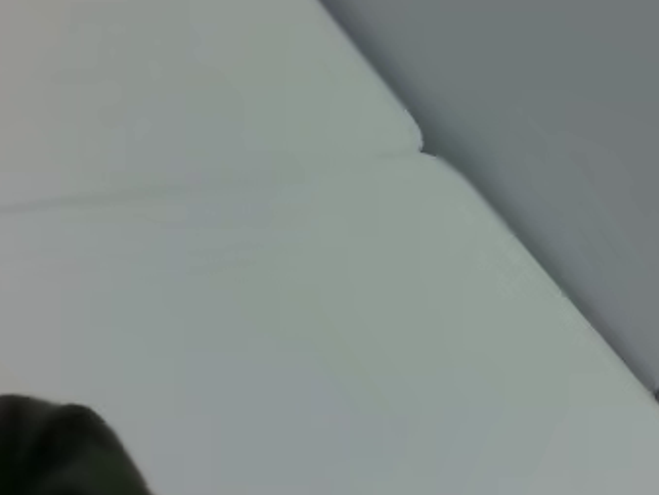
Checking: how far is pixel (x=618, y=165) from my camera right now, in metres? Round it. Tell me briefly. About 0.64 metres from the camera.
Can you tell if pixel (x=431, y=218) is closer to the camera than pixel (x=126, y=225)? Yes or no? No
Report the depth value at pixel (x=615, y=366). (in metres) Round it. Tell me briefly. About 0.64 metres.
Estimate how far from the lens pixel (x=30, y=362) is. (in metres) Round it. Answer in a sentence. The camera is 0.38 metres from pixel (x=30, y=362).
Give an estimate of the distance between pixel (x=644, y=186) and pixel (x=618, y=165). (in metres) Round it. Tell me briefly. approx 0.02 metres
